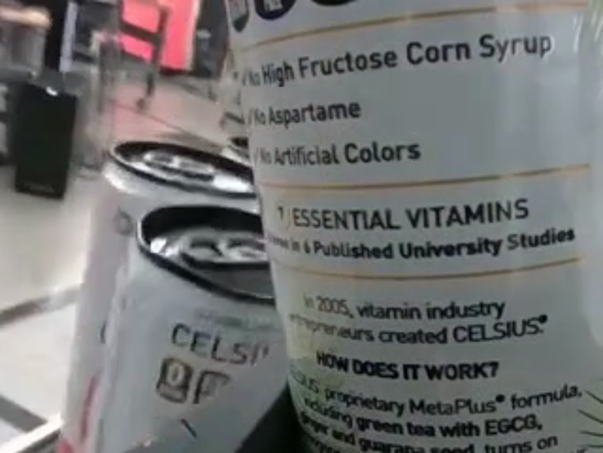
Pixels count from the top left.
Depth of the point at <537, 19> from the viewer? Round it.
approximately 6 cm
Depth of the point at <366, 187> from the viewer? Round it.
approximately 7 cm
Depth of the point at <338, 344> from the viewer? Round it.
approximately 7 cm
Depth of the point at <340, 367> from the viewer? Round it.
approximately 7 cm
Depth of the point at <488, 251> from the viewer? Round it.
approximately 6 cm
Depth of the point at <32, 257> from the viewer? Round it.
approximately 282 cm
